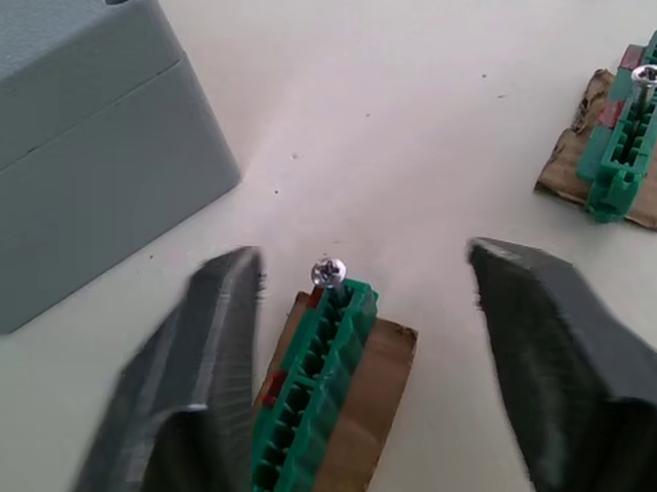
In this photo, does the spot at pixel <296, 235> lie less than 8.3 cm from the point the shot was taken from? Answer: no
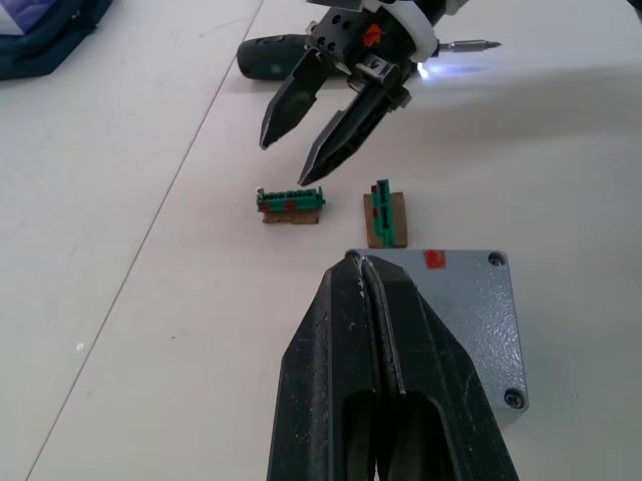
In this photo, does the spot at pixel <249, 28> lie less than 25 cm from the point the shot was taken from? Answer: no
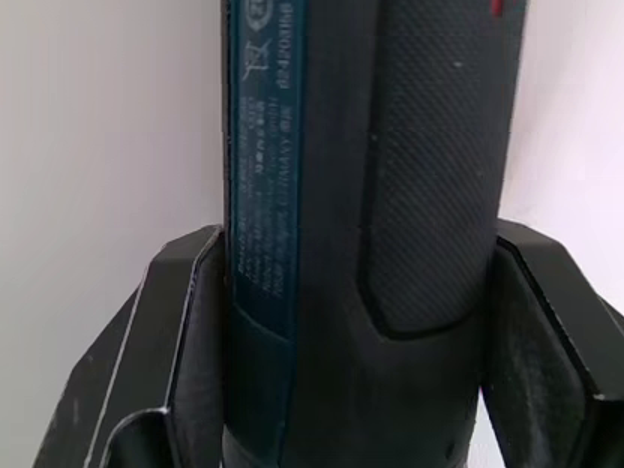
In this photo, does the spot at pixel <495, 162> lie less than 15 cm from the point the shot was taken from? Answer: yes
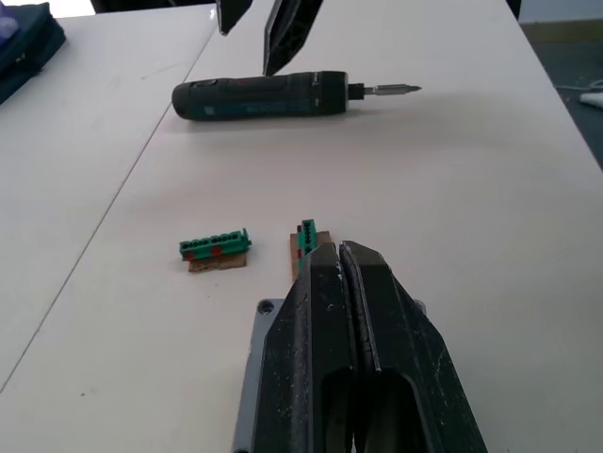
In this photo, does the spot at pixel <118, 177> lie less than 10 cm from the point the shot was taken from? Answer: no
